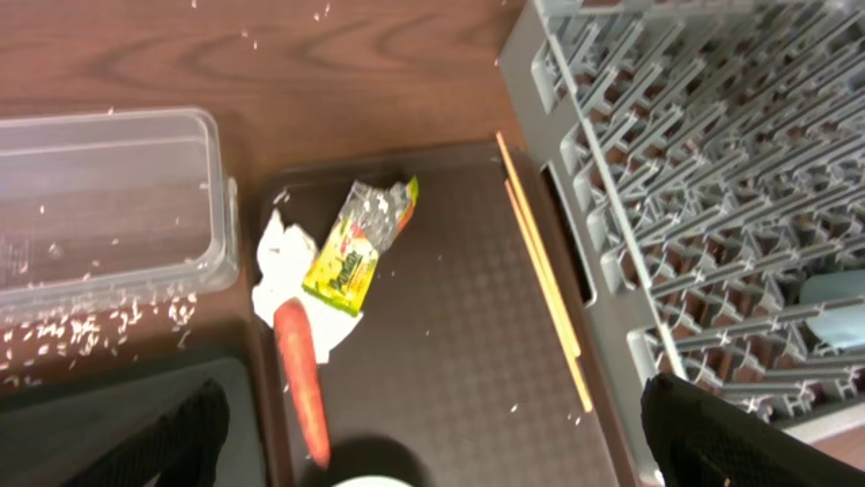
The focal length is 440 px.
side-to-side offset of the carrot at (x=292, y=329) from fingertips
Measure in cm. Answer: Left by 11.7 cm
how far is the carrot at (x=292, y=329) in front of gripper along the direction its pointing
Measure in cm. Answer: 22.1 cm
